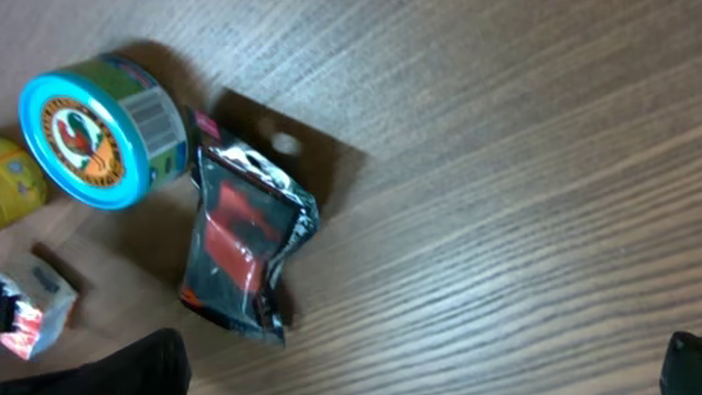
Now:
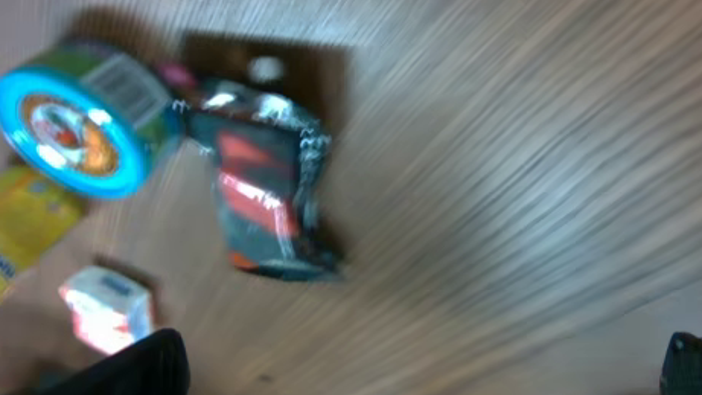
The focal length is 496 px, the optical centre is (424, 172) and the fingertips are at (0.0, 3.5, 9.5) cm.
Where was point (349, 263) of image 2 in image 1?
[294, 330]
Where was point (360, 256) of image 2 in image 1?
[306, 327]
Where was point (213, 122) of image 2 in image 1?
[219, 172]
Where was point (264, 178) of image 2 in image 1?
[249, 235]
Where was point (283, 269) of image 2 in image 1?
[227, 316]
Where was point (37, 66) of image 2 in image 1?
[79, 76]
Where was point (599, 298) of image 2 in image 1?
out of view
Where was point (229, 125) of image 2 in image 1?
[233, 180]
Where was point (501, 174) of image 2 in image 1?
[463, 297]
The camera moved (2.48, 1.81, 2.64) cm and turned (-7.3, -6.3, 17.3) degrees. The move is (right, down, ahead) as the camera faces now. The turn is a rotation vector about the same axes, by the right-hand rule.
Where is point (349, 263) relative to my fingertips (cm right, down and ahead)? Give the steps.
Same point in image 1: (294, 330)
Lens distortion: small
Corrected for the turn = (294, 330) rotated by (7.3, 6.3, -17.3) degrees = (394, 283)
Parallax in x = 394 - 349 = 45 px
Pixels from centre = 394 - 424 = -30 px
Depth = (focal length * move right - pixels from centre * move ahead) / parallax = (496 * 2.48 - (-30) * 2.64) / 45 = (1230.08 - (-79.2)) / 45 = 1309.28 / 45 = 29.1 cm
Right of the camera = (x - centre x) * depth / focal length = (349 - 424) * 29.1 / 496 = -4.4 cm
Down from the camera = (y - centre y) * depth / focal length = (263 - 172) * 29.1 / 496 = 5.3 cm
Offset = (right, down, depth) - fingertips = (-4.4, 5.3, 29.1) - (0.0, 3.5, 9.5) = (-4.4, 1.8, 19.6) cm
If I closed now, would that point be between the fingertips? no
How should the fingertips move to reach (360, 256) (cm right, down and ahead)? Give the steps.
Same point in image 1: (306, 327)
Lens distortion: small
Corrected for the turn = (306, 327) rotated by (7.3, 6.3, -17.3) degrees = (404, 277)
Parallax in x = 404 - 360 = 44 px
Pixels from centre = 404 - 424 = -20 px
Depth = (focal length * move right - pixels from centre * move ahead) / parallax = (496 * 2.48 - (-20) * 2.64) / 44 = (1230.08 - (-52.8)) / 44 = 1282.88 / 44 = 29.2 cm
Right of the camera = (x - centre x) * depth / focal length = (360 - 424) * 29.2 / 496 = -3.8 cm
Down from the camera = (y - centre y) * depth / focal length = (256 - 172) * 29.2 / 496 = 4.9 cm
Offset = (right, down, depth) - fingertips = (-3.8, 4.9, 29.2) - (0.0, 3.5, 9.5) = (-3.8, 1.4, 19.7) cm
If I closed now, would that point be between the fingertips? no
